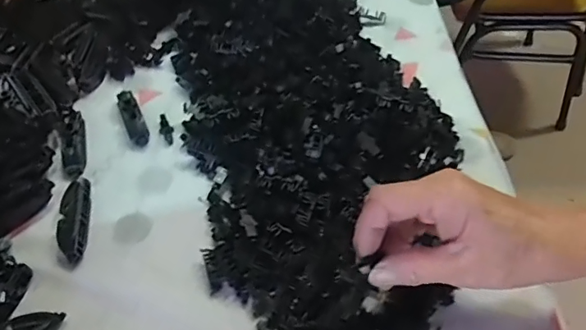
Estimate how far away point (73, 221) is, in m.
0.399
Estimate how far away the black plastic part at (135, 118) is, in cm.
48.4
